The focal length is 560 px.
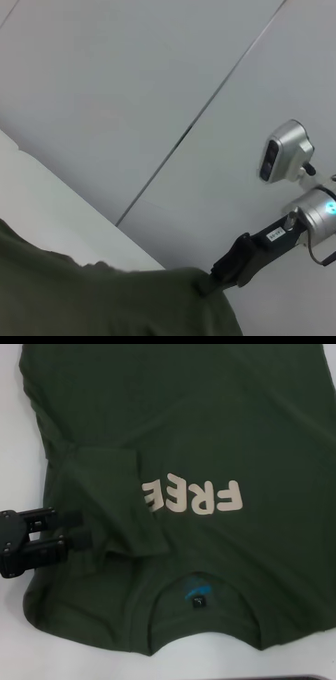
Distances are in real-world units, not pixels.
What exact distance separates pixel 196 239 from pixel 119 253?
15.2 centimetres

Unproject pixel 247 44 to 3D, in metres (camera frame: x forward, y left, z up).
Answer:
(0.862, -0.121, 0.188)

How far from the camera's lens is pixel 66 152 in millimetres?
926

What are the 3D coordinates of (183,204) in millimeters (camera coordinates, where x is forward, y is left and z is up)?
(884, -24, -57)

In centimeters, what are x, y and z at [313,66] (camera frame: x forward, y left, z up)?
(84.2, -21.2, 14.9)

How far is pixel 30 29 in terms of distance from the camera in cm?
94.0

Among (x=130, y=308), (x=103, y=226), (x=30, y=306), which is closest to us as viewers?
(x=30, y=306)

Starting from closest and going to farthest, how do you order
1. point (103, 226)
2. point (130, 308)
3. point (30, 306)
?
1. point (30, 306)
2. point (130, 308)
3. point (103, 226)

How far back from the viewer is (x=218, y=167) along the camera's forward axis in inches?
34.35

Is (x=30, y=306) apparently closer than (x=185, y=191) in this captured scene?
Yes

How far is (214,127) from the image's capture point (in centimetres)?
87.4

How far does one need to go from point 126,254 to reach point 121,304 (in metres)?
0.212

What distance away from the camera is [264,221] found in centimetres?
85.8

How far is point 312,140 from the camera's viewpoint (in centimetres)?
84.3

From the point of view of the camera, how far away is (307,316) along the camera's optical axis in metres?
0.843

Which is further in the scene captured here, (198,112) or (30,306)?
(198,112)

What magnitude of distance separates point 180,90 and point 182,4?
0.441 ft

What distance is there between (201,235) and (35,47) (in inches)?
16.50

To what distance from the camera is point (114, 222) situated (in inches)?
35.71

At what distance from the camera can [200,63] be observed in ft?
2.880

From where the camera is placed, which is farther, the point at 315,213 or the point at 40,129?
the point at 40,129

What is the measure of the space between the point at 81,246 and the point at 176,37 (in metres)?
0.377

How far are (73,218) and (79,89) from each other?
0.827 feet
